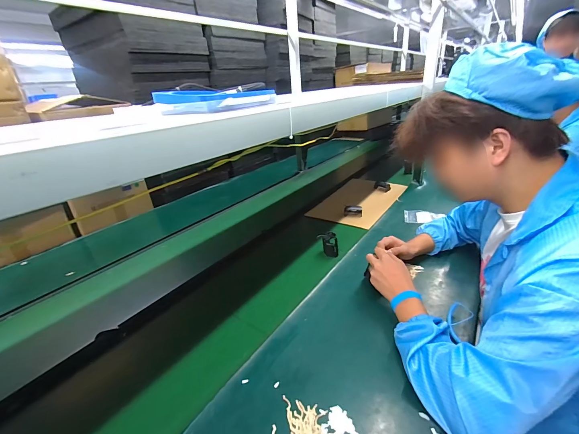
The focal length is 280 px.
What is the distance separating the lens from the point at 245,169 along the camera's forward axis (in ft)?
6.129

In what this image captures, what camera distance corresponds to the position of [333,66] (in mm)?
2345

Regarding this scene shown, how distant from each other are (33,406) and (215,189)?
3.470ft

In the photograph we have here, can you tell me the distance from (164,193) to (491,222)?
130.3 cm

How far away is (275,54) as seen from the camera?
1.776 meters

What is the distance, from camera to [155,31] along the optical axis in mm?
1232

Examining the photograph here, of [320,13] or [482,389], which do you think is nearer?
[482,389]

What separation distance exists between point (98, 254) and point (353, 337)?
112.1 cm

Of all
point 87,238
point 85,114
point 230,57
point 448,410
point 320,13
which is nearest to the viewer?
point 448,410

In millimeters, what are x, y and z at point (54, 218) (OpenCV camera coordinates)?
(-924, 7, 1088)

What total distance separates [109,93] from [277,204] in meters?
1.019

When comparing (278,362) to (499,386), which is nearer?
(499,386)

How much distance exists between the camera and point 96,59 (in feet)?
4.364

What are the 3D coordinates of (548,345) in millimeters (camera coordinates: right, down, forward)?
(350, 175, 375)

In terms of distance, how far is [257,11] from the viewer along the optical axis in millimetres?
1656

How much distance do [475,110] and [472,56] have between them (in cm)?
10.5

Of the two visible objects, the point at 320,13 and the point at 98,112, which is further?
the point at 320,13

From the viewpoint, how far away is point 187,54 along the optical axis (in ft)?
4.554

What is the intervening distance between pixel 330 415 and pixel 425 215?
2.748 ft

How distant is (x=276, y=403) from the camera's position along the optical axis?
478mm

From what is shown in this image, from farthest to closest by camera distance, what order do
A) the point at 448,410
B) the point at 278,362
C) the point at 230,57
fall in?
the point at 230,57
the point at 278,362
the point at 448,410

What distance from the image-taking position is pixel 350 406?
471 millimetres

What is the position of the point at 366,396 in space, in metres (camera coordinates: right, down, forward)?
(0.135, 0.317, 0.488)
